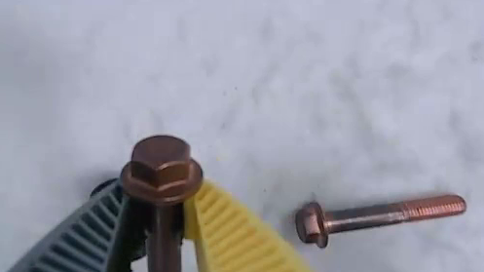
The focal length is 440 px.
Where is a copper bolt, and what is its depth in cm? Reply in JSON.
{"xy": [316, 223], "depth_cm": 19.8}
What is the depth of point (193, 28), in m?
0.18
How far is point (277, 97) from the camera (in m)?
0.18
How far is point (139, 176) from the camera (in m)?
0.12
